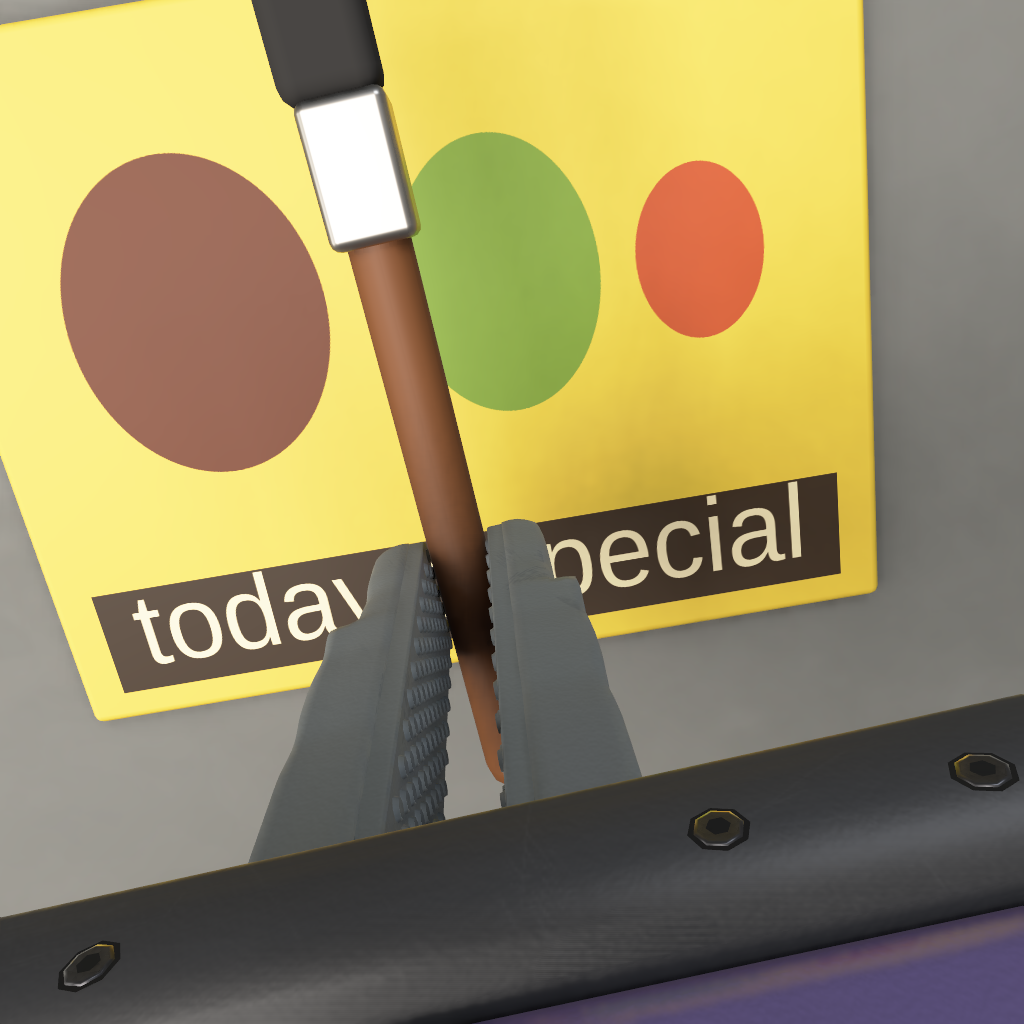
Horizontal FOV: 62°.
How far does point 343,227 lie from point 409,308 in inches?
0.70

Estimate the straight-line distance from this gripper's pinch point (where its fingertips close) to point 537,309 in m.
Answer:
0.095

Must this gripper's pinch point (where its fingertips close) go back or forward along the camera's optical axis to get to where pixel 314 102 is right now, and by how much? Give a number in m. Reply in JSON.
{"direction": "back", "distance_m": 0.044}

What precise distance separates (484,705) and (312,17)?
0.132 metres

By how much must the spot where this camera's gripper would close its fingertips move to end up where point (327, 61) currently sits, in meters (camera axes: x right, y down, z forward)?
(-0.021, -0.089, -0.046)

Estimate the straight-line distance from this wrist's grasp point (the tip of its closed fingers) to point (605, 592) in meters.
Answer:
0.095

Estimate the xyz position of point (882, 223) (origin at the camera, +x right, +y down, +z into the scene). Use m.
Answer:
(0.107, -0.084, 0.245)

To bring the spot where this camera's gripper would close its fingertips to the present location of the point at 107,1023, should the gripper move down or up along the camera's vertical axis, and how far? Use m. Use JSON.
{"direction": "down", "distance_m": 0.021}

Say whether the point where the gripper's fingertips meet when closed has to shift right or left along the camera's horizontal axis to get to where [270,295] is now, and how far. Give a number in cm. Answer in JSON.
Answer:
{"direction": "left", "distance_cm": 5.8}

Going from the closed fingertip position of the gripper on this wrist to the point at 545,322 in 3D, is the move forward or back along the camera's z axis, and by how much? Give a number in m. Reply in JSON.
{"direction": "forward", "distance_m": 0.058}

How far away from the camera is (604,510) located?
0.262m

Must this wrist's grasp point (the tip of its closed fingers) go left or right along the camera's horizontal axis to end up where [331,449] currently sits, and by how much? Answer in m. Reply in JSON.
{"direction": "left", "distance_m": 0.044}

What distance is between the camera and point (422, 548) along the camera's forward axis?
6.94 inches

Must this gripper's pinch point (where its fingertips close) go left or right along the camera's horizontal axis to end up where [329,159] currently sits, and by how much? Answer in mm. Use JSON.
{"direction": "left", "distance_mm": 21}

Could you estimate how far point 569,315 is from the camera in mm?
243

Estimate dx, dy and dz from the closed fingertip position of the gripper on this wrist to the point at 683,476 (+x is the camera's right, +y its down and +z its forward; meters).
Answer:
(0.062, -0.026, 0.075)

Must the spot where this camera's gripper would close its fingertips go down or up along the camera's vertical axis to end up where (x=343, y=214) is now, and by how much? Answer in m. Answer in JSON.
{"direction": "up", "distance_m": 0.067}

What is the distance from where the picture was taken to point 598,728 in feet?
0.329

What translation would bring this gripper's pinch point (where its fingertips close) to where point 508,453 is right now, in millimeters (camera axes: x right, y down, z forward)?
(8, -33, 70)
